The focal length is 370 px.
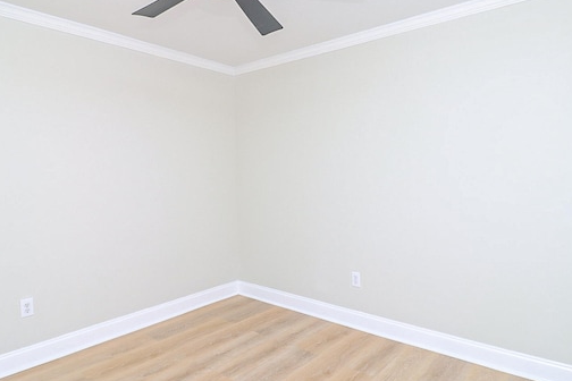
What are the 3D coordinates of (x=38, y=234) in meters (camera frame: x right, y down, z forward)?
(-1.77, 0.31, 2.60)

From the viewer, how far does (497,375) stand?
96.2 inches

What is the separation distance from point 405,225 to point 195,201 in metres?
1.98

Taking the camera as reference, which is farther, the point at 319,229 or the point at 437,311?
the point at 319,229

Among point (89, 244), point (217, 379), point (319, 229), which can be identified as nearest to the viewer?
point (217, 379)

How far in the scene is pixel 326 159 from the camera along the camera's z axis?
3.36 metres

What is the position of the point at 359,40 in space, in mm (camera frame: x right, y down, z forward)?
(602, -1241, 3084)

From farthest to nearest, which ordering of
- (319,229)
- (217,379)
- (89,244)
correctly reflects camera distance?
(319,229) > (89,244) > (217,379)

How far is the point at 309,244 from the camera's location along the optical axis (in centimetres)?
351

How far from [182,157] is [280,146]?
0.96 meters

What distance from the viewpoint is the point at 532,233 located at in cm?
241

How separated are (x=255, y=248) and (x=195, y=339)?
120cm

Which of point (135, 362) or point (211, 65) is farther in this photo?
point (211, 65)

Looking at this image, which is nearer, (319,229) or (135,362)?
(135,362)

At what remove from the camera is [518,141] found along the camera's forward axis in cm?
244

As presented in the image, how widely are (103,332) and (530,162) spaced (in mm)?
3338

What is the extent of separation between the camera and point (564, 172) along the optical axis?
7.54 ft

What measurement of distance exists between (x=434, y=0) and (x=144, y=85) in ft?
7.76

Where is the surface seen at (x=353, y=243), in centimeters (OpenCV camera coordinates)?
(58, 46, 321)

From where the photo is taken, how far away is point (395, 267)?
2983mm

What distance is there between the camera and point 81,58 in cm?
282

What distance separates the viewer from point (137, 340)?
2.97 m

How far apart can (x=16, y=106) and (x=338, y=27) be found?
2401 millimetres
